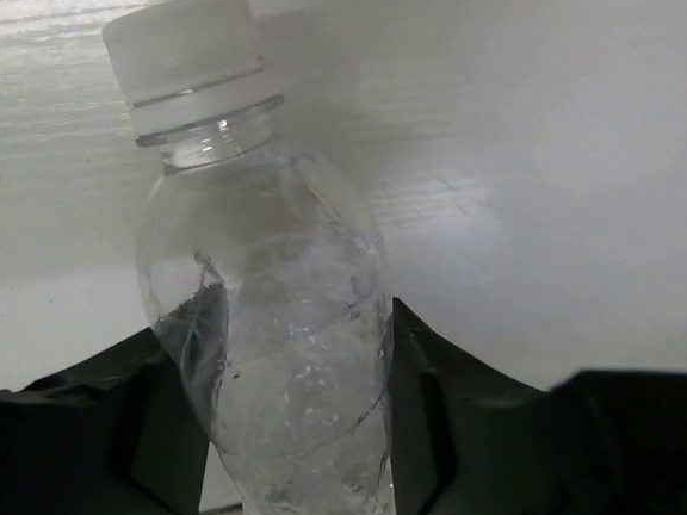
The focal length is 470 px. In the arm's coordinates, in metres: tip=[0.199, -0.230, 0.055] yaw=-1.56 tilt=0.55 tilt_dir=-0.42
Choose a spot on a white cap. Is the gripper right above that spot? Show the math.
White cap: pixel (185, 55)
Going straight down, the gripper lands at: (283, 257)
Error right in the image: about -0.029 m
Error up in the image: about 0.073 m
Image right, in the arm's axes = (cos(yaw), sin(yaw)) = (cos(-1.56), sin(-1.56)) = (0.011, -1.000)
Image up, in the arm's axes = (-sin(yaw), cos(yaw)) = (1.000, 0.011)
Move = error right * image right + error up * image up = -0.029 * (0.011, -1.000) + 0.073 * (1.000, 0.011) = (0.073, 0.030) m
New position = tip + move = (0.199, -0.230) + (0.073, 0.030) = (0.272, -0.200) m
Distance to move = sqrt(0.073^2 + 0.030^2) = 0.079 m
Lined up (within 0.02 m)? 0.079 >= 0.02, so no
